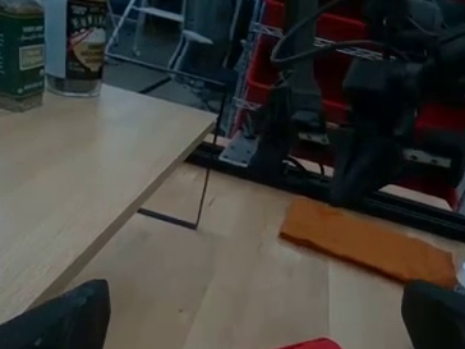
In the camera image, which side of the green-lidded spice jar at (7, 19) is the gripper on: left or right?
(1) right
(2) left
1
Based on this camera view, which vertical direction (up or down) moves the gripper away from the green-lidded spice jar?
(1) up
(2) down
2
